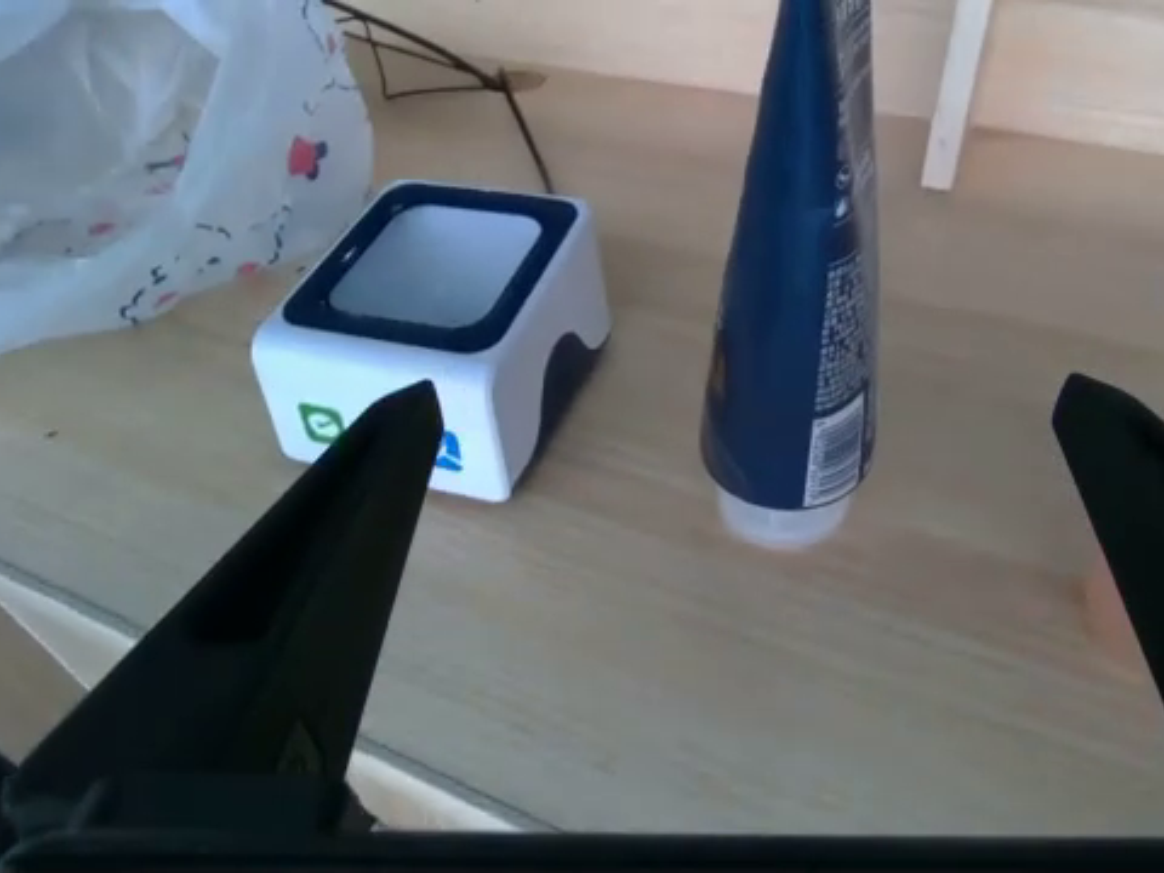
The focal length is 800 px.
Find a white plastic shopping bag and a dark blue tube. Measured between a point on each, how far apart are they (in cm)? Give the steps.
White plastic shopping bag: pixel (90, 146), depth ≈ 49.1 cm
Dark blue tube: pixel (799, 267), depth ≈ 18.2 cm
Offset across the image ≈ 42.7 cm
Depth offset = 49.1 - 18.2 = 30.9 cm
Distance = √(offset across the image² + depth offset²) = √(42.7² + 30.9²) = 52.7 cm
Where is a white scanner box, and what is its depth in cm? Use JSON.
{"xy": [440, 340], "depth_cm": 26.5}
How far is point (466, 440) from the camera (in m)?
0.27
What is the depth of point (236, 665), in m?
0.07
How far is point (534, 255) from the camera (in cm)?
29.4
